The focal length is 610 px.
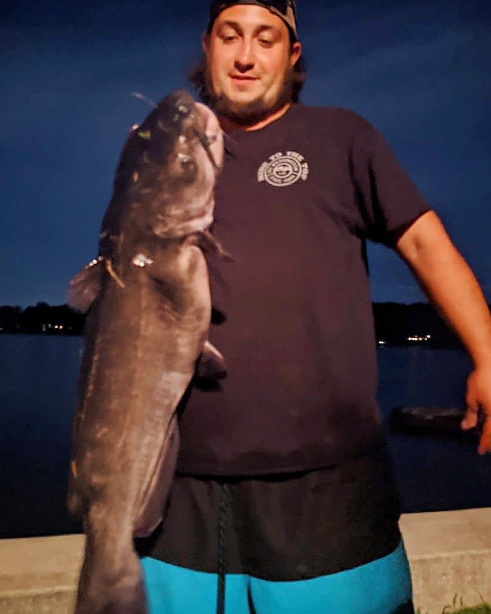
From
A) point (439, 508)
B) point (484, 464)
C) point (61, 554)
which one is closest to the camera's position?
point (61, 554)

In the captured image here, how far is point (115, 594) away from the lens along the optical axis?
1.98 m

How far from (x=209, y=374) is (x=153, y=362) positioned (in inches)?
7.5

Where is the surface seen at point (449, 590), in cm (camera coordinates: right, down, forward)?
(125, 173, 370)

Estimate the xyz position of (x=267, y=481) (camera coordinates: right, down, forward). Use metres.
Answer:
(0.08, 0.60, 2.07)

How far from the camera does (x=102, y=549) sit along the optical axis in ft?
6.53

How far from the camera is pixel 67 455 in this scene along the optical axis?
26.1 meters

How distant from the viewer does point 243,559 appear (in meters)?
2.11

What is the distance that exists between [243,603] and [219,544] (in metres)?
0.22

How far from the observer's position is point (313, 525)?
2.04 metres

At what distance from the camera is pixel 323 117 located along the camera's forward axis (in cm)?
229

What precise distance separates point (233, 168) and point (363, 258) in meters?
0.58

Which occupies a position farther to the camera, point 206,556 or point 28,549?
point 28,549

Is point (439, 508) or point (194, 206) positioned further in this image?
point (439, 508)

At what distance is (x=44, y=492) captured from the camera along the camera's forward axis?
757 inches

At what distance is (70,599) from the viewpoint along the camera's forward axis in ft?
10.2

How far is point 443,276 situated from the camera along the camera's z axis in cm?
210

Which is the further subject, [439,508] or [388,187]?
[439,508]

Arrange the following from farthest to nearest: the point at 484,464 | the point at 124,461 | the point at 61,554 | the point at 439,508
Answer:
1. the point at 484,464
2. the point at 439,508
3. the point at 61,554
4. the point at 124,461

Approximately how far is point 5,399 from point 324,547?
45.0 meters

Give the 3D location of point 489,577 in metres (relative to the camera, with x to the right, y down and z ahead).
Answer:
(1.52, 1.68, 3.78)

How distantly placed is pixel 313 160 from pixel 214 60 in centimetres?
57

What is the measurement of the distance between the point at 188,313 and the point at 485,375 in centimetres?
100
